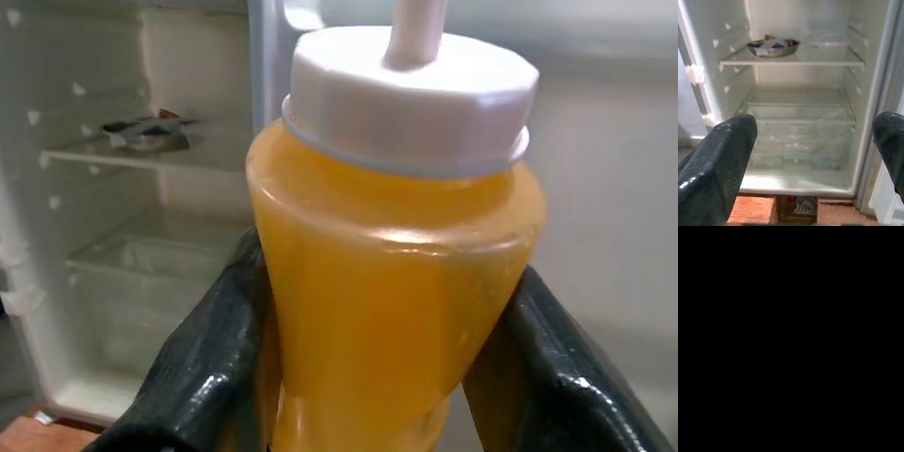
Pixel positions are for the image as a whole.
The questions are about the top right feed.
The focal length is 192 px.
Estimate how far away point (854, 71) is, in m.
0.55
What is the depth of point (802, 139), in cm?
63.5
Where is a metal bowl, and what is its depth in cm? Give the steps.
Location: (774, 46)
Opposite edges: (747, 46), (798, 46)
Span in the image = 798 - 747 = 51 px
Real span: about 13.7 cm
Distance from the camera = focal length * real span / span in the image = 192 * 13.7 / 51 = 51.6 cm
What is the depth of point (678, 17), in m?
0.38
